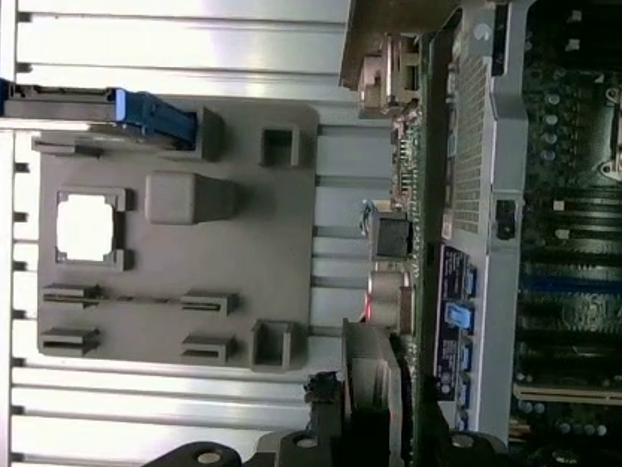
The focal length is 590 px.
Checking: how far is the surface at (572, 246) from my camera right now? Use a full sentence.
The estimated depth of the surface at (572, 246) from the camera is 42.5 centimeters.

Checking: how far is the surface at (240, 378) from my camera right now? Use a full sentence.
The estimated depth of the surface at (240, 378) from the camera is 47.3 centimeters.

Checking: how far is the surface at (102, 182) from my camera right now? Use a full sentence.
The estimated depth of the surface at (102, 182) from the camera is 46.6 centimeters.

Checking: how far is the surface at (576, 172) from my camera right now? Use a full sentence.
The estimated depth of the surface at (576, 172) from the camera is 42.2 centimeters.

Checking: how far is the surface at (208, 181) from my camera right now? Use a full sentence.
The estimated depth of the surface at (208, 181) from the camera is 35.7 centimeters.

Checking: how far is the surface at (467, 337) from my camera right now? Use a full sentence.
The estimated depth of the surface at (467, 337) from the camera is 32.8 centimeters.

